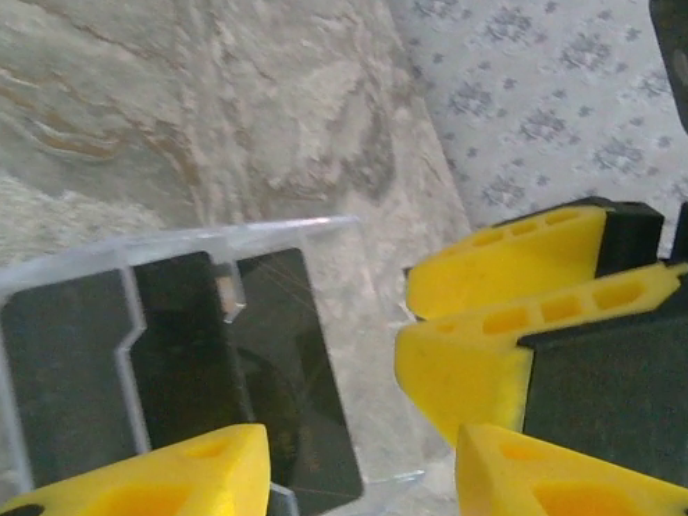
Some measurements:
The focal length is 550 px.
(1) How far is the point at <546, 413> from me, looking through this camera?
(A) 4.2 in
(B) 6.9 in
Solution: (A)
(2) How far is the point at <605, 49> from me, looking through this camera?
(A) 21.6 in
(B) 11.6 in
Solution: (A)
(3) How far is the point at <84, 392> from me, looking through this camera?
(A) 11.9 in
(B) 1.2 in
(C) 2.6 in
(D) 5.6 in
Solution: (D)
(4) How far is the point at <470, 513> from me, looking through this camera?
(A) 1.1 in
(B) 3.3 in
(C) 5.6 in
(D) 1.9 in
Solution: (B)
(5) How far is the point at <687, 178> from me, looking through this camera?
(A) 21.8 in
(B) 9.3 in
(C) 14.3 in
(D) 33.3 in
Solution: (A)
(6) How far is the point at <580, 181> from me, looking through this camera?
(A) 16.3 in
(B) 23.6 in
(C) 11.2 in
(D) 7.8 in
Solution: (B)
